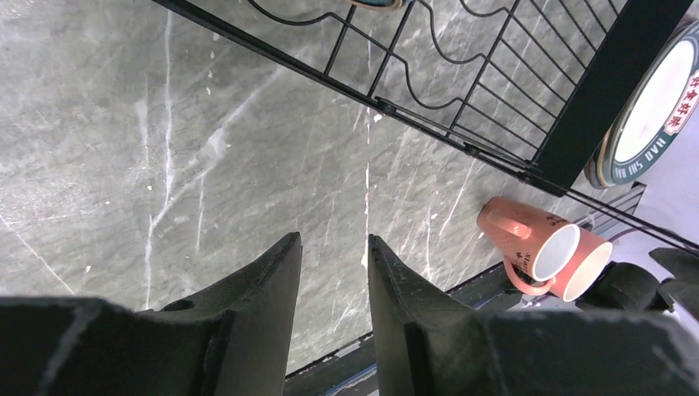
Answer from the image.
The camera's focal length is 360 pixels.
1. Measure the sideways offset of the smaller mug located at column 571, row 282 from the jaws.
A. left by 24.9 centimetres B. right by 24.9 centimetres
B
2. How far does the hand have to reach forward to get level with the smaller mug located at column 571, row 282?
A. 9.5 centimetres B. 6.3 centimetres
A
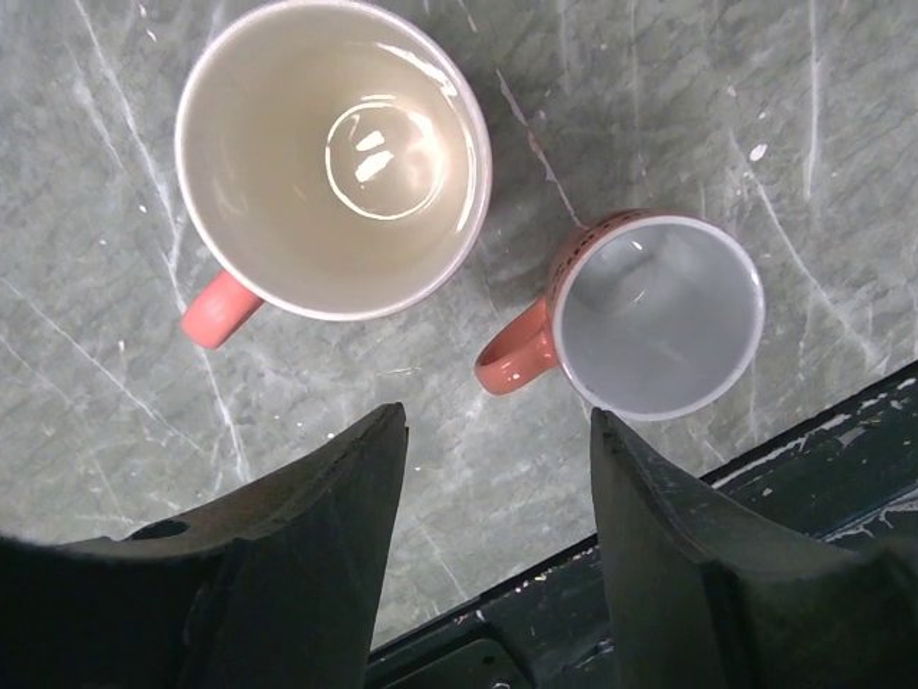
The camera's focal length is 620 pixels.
3. Measure the sideways offset of the smaller mug located at column 636, row 279 from the jaws.
A. right by 5.6 centimetres B. left by 5.6 centimetres
A
4. How far does the hand have to reach forward to get level with the pink mug located at column 332, row 144?
A. 14.0 centimetres B. 8.2 centimetres
A
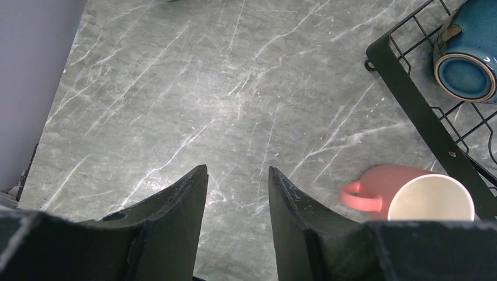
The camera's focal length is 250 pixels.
5. Measure the sideways offset of the pink mug located at column 408, row 198 from the jaws.
A. left by 20.9 centimetres B. right by 20.9 centimetres
B
6. How far does the hand have to reach forward to get level with the pink mug located at column 408, row 198?
A. 6.6 centimetres B. 4.0 centimetres
A
